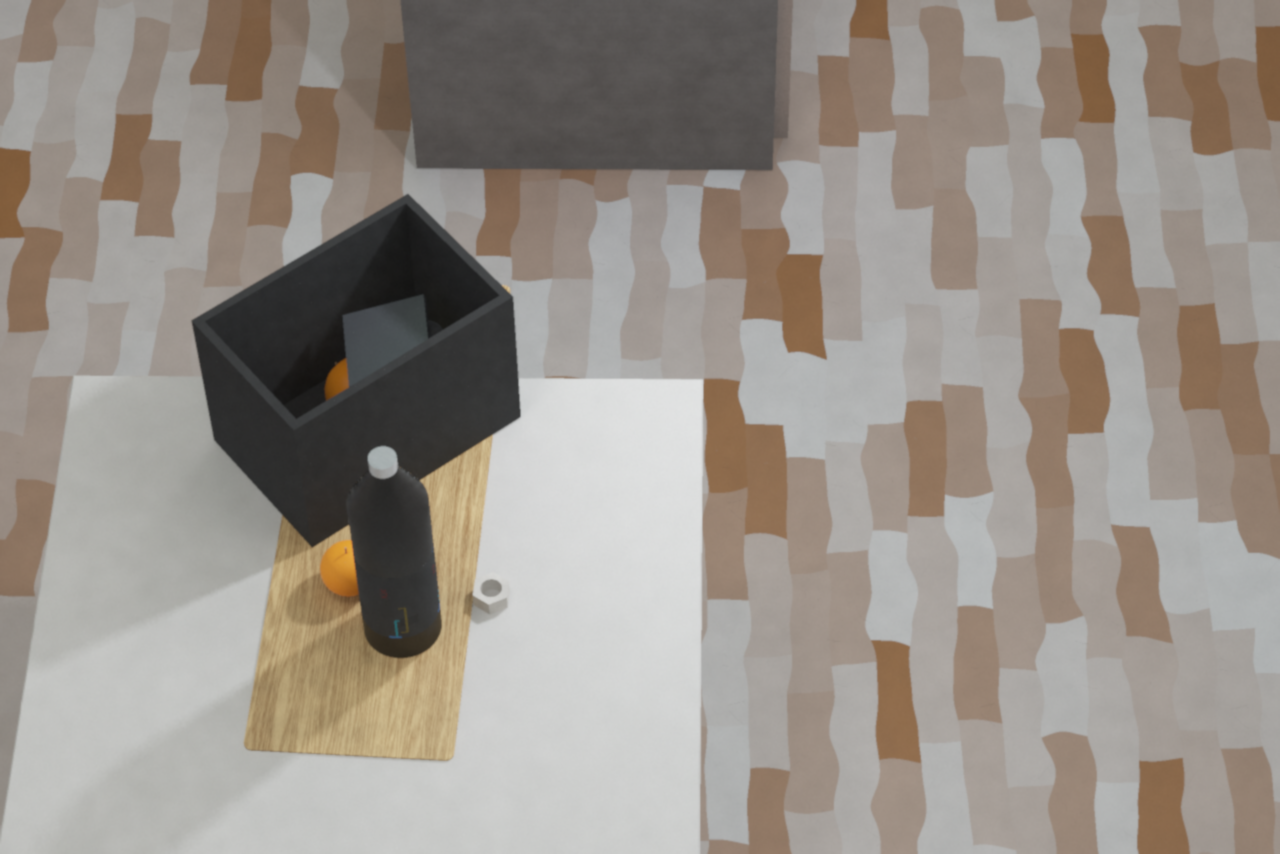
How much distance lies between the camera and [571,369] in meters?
4.779

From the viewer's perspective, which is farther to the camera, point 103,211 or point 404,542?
point 103,211

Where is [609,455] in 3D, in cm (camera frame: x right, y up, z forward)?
(-3.6, -3.3, 377.1)

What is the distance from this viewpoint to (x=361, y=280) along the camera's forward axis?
12.328 ft

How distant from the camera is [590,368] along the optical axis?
4780 mm

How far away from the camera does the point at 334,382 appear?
371.5 cm

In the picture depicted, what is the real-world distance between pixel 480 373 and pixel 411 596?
0.309 m

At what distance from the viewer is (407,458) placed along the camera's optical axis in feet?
12.145

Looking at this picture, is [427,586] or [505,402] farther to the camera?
[505,402]

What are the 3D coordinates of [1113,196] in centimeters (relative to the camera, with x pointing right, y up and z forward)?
(72.8, 35.4, 497.6)

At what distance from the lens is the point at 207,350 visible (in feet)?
11.888

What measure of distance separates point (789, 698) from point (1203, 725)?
0.562 metres

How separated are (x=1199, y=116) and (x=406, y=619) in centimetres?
203.2

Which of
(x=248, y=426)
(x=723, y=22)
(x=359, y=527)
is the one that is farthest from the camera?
(x=723, y=22)

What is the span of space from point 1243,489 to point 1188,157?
0.642 metres

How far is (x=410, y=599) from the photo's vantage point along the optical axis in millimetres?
3514

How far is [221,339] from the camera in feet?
11.801
